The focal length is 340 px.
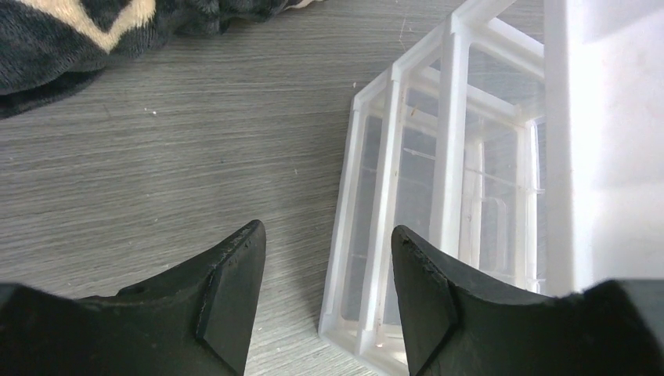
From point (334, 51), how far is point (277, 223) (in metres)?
0.181

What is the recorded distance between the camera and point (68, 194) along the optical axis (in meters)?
0.228

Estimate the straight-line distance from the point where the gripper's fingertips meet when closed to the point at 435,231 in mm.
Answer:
69

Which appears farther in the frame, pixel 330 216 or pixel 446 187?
pixel 330 216

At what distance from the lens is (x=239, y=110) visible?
28.6 cm

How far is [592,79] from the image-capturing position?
136mm

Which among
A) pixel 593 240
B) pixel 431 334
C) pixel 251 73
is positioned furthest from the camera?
pixel 251 73

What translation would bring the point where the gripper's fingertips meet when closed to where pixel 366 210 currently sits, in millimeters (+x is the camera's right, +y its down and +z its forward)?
(34, 1, 167)

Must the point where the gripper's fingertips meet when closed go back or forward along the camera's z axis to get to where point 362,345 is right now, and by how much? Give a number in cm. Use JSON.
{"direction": "forward", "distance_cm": 7.2}

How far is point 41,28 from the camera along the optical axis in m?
0.151

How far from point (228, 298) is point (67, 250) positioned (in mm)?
195

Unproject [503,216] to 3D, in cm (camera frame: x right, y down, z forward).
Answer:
(16.6, 2.5, 32.4)

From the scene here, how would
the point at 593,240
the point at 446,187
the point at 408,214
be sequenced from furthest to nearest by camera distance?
1. the point at 408,214
2. the point at 446,187
3. the point at 593,240

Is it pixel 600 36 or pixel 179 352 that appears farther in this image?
pixel 600 36

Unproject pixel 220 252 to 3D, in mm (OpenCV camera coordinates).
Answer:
(-34, 19, 104)

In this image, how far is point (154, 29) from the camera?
18.1 centimetres

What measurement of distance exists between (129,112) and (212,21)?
9.9 cm

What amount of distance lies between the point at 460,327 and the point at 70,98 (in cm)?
28.6

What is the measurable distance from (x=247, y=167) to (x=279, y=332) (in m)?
0.137

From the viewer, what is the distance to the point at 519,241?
0.305 m

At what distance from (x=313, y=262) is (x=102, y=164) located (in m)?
0.176

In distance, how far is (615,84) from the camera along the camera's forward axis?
0.134 meters

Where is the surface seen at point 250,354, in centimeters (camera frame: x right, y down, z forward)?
(-6.3, 12.7, 26.0)

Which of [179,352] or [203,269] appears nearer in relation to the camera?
[179,352]

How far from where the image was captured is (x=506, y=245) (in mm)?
319

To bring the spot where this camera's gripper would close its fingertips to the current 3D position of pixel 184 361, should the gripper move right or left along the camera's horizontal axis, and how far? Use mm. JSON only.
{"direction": "left", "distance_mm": 28}

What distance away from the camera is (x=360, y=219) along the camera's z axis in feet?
1.024
